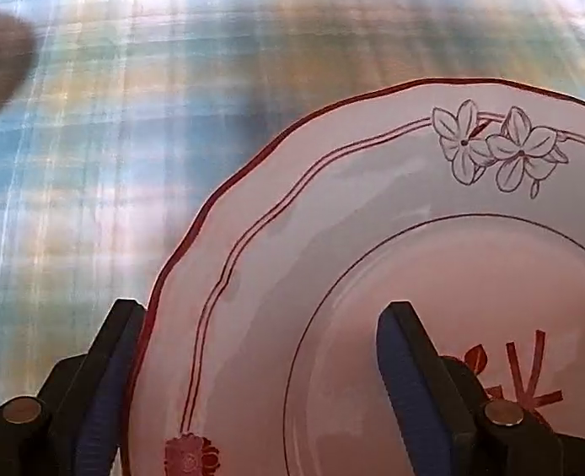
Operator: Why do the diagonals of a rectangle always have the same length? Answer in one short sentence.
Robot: Each diagonal is the hypotenuse of a right triangle with the same two side lengths.
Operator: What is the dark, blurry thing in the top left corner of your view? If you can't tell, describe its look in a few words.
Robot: Unclear; a dark, blurry, rounded shape
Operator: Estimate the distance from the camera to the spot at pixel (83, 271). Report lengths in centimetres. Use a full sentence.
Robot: The camera depth at the spot at pixel (83, 271) is 26.1 cm.
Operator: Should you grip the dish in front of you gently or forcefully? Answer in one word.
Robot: Gently
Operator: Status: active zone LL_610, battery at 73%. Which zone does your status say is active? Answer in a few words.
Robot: Zone LL_610
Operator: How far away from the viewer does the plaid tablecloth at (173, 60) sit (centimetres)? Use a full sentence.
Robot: The plaid tablecloth at (173, 60) appears at a camera distance of 33.1 cm.
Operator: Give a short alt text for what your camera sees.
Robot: Gripper over a floral plate on plaid cloth
